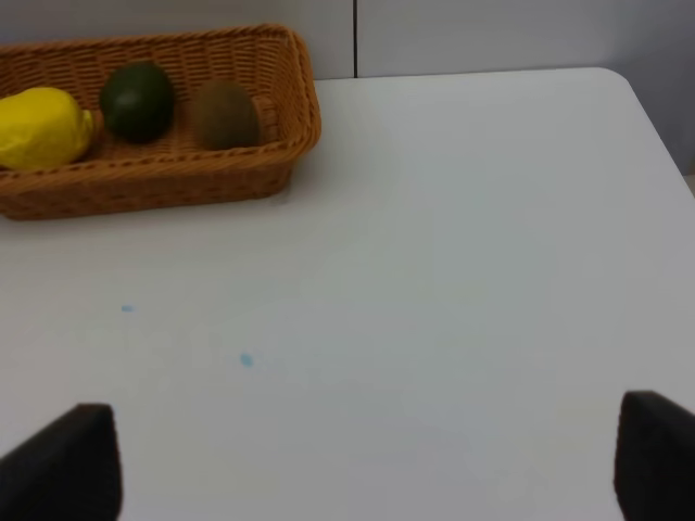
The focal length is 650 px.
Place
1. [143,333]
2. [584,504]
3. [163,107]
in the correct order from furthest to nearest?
[163,107], [143,333], [584,504]

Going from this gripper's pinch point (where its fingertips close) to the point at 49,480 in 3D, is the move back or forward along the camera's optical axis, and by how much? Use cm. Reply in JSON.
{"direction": "back", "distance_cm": 2.4}

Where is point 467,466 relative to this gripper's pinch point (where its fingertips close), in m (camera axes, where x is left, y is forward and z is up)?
(-0.067, 0.277, -0.091)

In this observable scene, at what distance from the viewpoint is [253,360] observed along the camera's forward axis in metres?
0.449

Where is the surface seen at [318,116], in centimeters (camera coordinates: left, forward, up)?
(2.3, 51.9, 11.7)

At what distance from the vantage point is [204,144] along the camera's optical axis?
548 millimetres

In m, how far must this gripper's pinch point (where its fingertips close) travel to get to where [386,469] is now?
0.292

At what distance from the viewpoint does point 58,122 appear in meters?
0.525

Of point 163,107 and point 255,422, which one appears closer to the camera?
point 255,422

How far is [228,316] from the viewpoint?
18.71 inches

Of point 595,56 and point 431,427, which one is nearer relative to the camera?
point 431,427

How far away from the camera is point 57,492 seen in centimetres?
9.7

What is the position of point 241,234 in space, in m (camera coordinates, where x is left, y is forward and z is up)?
(0.086, 0.532, 0.024)

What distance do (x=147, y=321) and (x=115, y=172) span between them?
11.1 cm

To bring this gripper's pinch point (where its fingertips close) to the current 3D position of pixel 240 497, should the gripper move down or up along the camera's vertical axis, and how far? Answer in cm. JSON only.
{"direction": "down", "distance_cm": 10.5}

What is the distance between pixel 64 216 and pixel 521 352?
37.5 cm

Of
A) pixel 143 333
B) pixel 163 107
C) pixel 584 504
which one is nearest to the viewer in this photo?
pixel 584 504

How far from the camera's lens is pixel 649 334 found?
1.515ft

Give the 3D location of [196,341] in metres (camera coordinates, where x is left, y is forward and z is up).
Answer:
(0.106, 0.460, -0.054)

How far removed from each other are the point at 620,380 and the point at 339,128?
340 mm

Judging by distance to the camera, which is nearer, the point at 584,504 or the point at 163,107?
the point at 584,504

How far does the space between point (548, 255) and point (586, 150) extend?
5.72 inches

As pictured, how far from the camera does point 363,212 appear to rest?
54.9 cm

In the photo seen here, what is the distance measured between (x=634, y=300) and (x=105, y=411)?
0.447 metres

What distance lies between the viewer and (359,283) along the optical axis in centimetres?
49.5

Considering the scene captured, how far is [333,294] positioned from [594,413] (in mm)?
194

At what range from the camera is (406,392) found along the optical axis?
43.1cm
